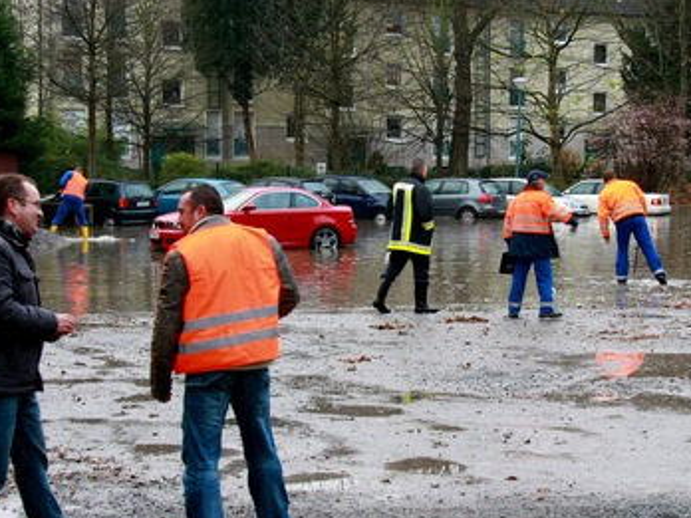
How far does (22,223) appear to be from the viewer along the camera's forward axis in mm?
6009

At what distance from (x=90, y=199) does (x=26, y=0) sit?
1363 centimetres

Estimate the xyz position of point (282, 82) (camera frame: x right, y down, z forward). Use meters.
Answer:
(-2.52, -7.14, 52.45)

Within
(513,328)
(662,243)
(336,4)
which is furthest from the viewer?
(336,4)

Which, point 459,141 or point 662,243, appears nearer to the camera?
point 662,243

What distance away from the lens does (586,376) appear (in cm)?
1157

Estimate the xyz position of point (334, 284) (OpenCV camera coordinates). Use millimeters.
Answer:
(-174, 415, 20824)

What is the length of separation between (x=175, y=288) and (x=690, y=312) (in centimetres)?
1148

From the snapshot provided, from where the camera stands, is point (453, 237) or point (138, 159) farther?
point (138, 159)

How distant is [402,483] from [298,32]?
4436cm

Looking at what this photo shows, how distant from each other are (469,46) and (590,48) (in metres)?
22.5

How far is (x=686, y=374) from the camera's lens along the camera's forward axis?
38.1 feet

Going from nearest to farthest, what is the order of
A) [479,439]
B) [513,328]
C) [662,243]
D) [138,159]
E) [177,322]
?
[177,322], [479,439], [513,328], [662,243], [138,159]

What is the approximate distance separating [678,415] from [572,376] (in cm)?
193

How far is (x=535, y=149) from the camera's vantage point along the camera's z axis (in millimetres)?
64894

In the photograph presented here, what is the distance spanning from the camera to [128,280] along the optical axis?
2162cm

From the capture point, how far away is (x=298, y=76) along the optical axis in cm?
4968

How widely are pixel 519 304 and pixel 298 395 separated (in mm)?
5607

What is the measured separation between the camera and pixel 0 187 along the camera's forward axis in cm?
598

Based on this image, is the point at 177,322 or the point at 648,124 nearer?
the point at 177,322

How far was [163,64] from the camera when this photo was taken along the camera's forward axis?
52.5 meters

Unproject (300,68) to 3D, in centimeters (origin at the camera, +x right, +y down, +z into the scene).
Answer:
(-172, -733, 4990)

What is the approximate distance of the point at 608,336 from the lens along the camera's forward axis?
14180 mm
